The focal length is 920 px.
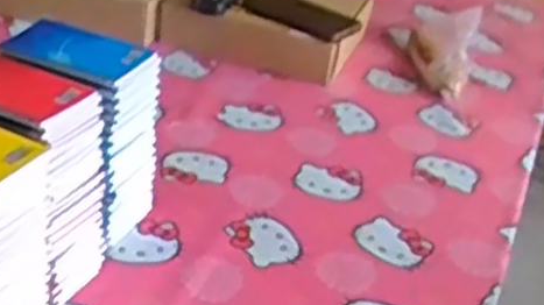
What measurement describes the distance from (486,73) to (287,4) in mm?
324

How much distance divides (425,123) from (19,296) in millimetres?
729

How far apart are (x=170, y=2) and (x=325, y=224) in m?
0.502

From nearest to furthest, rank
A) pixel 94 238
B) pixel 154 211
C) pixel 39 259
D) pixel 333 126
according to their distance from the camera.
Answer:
1. pixel 39 259
2. pixel 94 238
3. pixel 154 211
4. pixel 333 126

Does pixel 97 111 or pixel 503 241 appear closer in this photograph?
pixel 97 111

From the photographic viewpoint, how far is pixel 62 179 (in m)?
0.763

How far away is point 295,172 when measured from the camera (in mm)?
1116

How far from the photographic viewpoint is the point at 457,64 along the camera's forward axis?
140.0 centimetres

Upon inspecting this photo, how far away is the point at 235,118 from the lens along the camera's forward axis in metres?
1.220

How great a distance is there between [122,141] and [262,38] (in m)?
0.508

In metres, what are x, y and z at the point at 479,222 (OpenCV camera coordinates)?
(0.243, 0.083, 1.100)

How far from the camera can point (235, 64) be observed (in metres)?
1.361

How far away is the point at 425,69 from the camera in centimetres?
139.6

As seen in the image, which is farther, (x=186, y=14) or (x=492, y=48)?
(x=492, y=48)

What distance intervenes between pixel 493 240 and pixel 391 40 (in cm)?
52.4

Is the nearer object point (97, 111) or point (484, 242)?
point (97, 111)

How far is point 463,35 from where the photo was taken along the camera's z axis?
4.856ft

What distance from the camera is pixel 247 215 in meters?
1.022

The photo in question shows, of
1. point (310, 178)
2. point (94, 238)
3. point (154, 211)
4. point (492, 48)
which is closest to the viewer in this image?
point (94, 238)

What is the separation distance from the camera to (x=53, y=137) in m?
0.740

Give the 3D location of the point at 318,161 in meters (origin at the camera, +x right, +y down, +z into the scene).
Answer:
(0.059, 0.011, 1.168)

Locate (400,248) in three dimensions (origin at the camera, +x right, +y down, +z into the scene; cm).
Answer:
(13.9, 10.4, 100.8)

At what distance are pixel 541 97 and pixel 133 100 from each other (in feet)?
2.718
